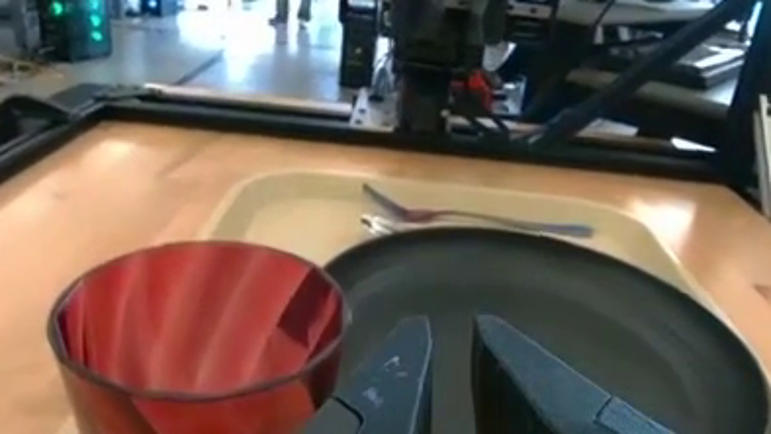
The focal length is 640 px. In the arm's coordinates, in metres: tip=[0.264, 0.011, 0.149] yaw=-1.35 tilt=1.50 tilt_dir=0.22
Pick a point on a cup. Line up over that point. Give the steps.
Cup: at (198, 347)
Where the gripper would land: below the picture
Offset right in the picture ≈ -0.076 m
Offset up in the picture ≈ 0.111 m
Picture right, in the arm's axes = (cos(yaw), sin(yaw)) = (cos(-1.35), sin(-1.35)) = (0.219, -0.976)
Picture up, in the arm's axes = (-sin(yaw), cos(yaw)) = (0.976, 0.219)
Move = offset right × picture right + offset up × picture up = -0.076 × (0.219, -0.976) + 0.111 × (0.976, 0.219) = (0.092, 0.098) m
New position = tip + move = (0.264, 0.011) + (0.092, 0.098) = (0.356, 0.109) m
Length of the move = √(0.092² + 0.098²) = 0.134 m
Already lined up (within 0.02 m)? 0.134 ≥ 0.02, so no
